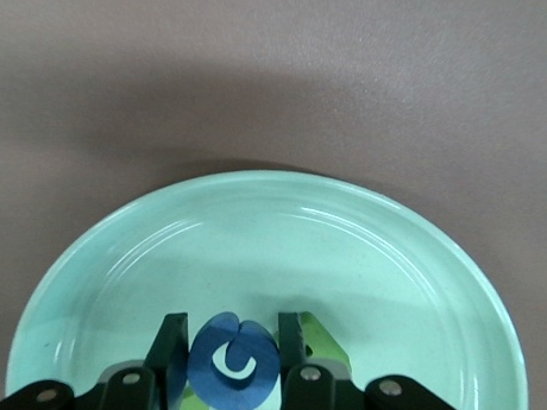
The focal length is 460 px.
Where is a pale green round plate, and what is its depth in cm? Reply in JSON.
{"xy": [255, 245], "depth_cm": 18.6}
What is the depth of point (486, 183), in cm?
18.3
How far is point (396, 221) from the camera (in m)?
0.168
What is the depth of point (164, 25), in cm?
17.4
